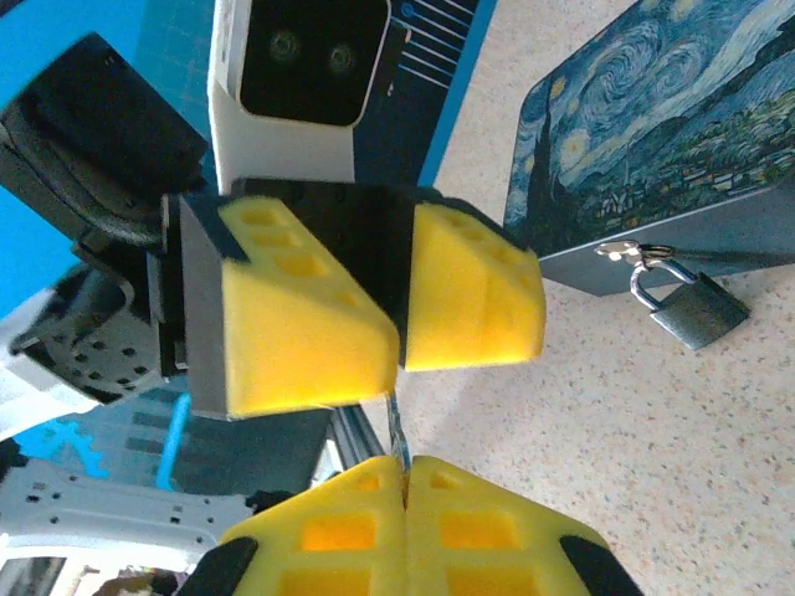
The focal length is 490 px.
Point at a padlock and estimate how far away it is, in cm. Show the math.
Location: (699, 311)
Edges: (637, 264), (727, 333)
Size in pixels = sqrt((727 - 637)^2 + (333 - 264)^2) = 113 px
Actual size: about 5.1 cm
Depth = focal length * actual size / size in pixels = 490 * 5.1 / 113 = 22.1 cm
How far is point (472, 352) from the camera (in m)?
0.141
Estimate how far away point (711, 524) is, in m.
0.218
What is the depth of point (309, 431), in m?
0.813
